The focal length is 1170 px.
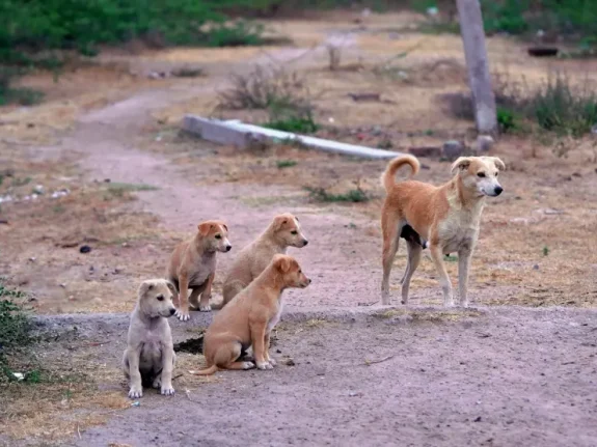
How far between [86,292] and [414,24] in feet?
92.5

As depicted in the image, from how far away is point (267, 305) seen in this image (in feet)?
24.3

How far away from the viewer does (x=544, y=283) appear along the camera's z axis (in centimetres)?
1008

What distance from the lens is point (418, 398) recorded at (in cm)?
672

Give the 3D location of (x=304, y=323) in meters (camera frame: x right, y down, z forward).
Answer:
(0.04, 0.71, 8.34)

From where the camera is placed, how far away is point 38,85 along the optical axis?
25.2 meters

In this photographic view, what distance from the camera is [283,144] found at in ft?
56.3

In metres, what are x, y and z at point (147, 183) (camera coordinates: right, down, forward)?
(-2.02, -0.54, 15.69)

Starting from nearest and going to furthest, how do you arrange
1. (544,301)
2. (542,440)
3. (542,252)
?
(542,440) < (544,301) < (542,252)

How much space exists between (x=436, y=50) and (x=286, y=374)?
2299 cm

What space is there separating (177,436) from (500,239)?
6428mm

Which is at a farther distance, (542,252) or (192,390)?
(542,252)

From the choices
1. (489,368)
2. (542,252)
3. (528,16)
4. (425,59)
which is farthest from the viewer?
(528,16)

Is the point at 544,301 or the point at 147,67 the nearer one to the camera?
the point at 544,301

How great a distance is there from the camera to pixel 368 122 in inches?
768

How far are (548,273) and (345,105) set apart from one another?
10.9 metres

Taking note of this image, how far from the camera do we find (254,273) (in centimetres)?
862

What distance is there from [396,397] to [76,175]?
412 inches

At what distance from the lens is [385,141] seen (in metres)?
17.4

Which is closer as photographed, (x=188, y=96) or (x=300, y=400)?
(x=300, y=400)

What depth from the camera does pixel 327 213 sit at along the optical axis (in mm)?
13422

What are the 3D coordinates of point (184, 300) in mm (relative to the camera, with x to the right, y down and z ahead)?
(-843, 567, 8632)

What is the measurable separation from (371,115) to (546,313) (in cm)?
1216
